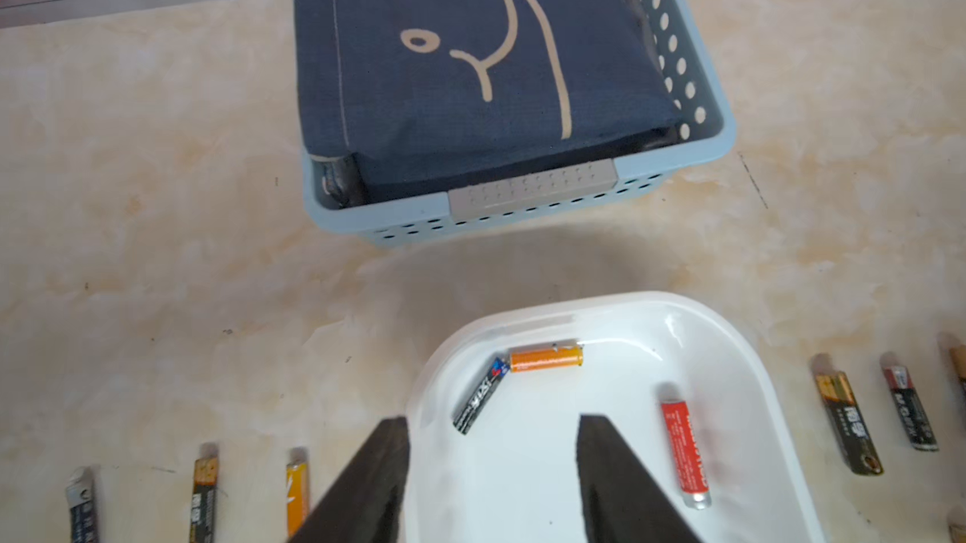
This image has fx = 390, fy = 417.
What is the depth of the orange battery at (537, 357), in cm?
22.8
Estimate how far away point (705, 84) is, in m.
0.201
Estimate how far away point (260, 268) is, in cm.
25.2
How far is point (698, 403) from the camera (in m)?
0.221
